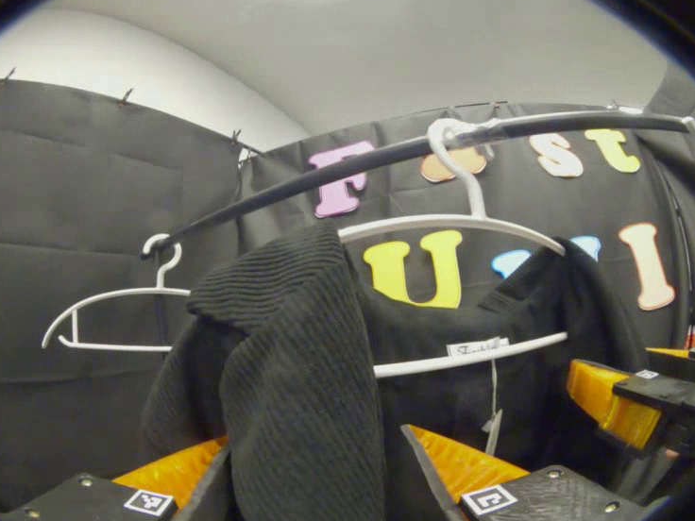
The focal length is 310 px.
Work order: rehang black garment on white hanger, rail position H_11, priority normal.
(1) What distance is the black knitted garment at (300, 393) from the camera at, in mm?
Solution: 99 mm, roughly.
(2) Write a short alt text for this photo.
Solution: A black garment on a white hanger hangs from a rail, with colourful letters on a dark backdrop behind it.
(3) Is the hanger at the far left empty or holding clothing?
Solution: It looks empty, with no clothing hung on it.
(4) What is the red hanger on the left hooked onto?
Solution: It's white, and it's hooked on the dark rail.
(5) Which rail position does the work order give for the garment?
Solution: H_11
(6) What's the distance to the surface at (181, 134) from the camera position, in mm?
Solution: Roughly 1092 mm.
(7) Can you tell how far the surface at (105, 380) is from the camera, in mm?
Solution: 579 mm, roughly.
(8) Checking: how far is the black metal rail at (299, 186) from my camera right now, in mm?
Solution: Around 296 mm.
